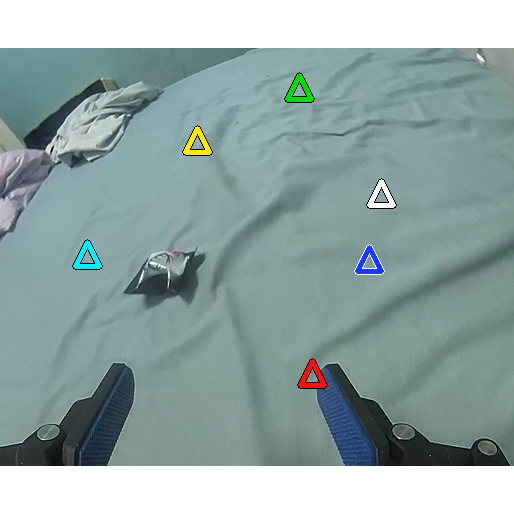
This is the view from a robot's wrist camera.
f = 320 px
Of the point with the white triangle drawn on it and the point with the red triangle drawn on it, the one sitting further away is the point with the white triangle drawn on it.
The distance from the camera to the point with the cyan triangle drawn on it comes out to 16 in.
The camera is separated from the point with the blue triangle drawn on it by 10 in.
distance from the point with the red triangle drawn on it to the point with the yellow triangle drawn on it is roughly 16 in
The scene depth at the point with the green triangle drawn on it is 20 in.
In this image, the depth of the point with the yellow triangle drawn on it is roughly 19 in.
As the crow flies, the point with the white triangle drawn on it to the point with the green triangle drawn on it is 12 in.
